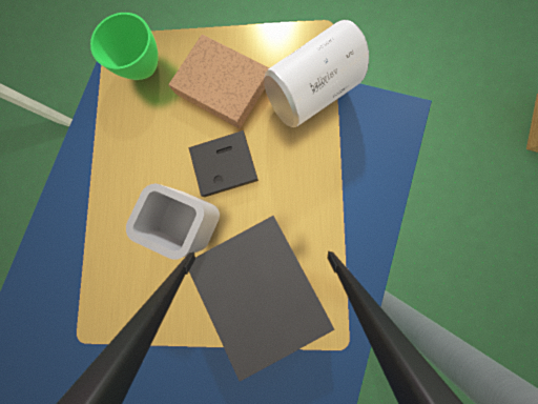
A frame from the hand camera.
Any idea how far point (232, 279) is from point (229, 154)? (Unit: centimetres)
about 16.2 centimeters
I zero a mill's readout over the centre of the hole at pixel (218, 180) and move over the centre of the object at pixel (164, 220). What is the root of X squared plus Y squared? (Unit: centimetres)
about 7.2 centimeters
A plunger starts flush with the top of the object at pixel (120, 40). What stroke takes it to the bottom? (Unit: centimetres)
about 4.1 centimeters
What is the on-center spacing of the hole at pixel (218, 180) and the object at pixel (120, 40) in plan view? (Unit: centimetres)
about 22.8 centimeters
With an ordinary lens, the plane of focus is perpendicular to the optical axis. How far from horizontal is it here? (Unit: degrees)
about 7 deg
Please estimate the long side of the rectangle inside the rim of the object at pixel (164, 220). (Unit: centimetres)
about 6.3 centimeters
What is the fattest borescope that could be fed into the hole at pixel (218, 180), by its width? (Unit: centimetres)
about 1.3 centimeters
